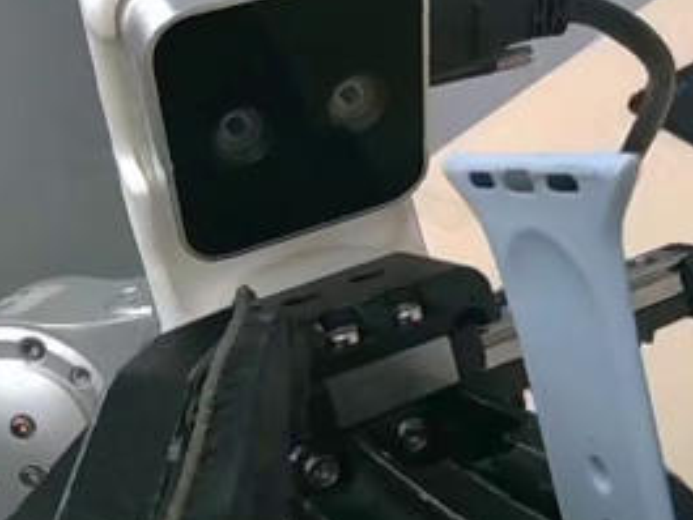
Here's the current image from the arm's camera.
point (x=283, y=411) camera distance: 9 centimeters
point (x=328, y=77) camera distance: 15 centimeters
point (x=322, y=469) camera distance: 14 centimeters
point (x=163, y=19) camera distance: 13 centimeters
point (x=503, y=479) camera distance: 13 centimeters
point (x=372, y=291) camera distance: 15 centimeters
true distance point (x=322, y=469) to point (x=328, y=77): 5 centimeters
